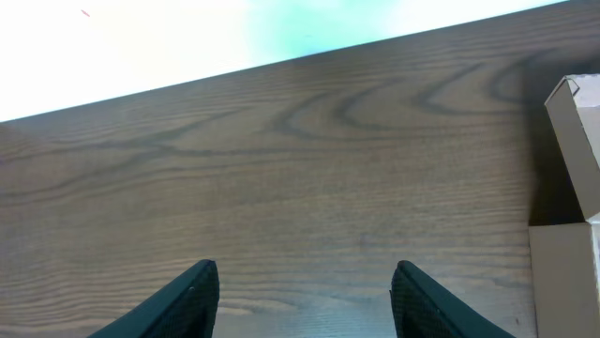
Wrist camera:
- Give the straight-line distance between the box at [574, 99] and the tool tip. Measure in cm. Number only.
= 34.5
